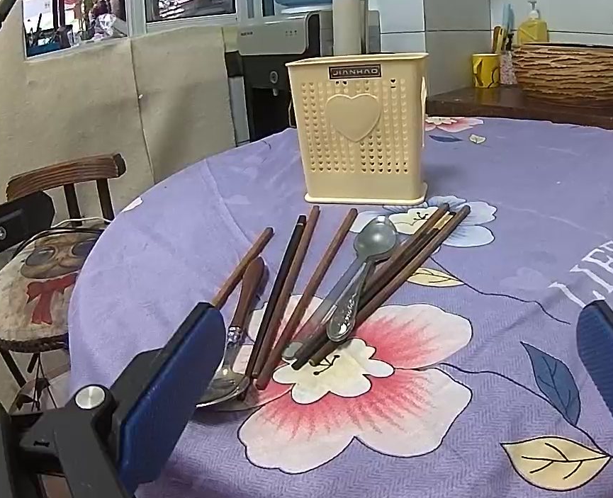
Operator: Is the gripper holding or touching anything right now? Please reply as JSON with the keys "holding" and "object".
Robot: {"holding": false, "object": null}
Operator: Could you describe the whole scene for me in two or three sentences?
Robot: A round table covered with a purple floral cloth holds a loose pile of chopsticks and spoons in front of a cream plastic basket. A wooden chair with a cushion stands to the left, and a counter with a woven basket is in the background on the right. Dark gripper fingers with blue pads reach in from the lower edges.
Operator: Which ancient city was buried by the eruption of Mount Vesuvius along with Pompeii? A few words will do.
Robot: Herculaneum
Operator: Who's closer to the camera, the grey spoon at column 360, row 273 or the cream perforated holder at column 356, row 128?
Robot: The grey spoon
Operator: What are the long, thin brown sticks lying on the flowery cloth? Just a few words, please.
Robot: Wooden chopsticks
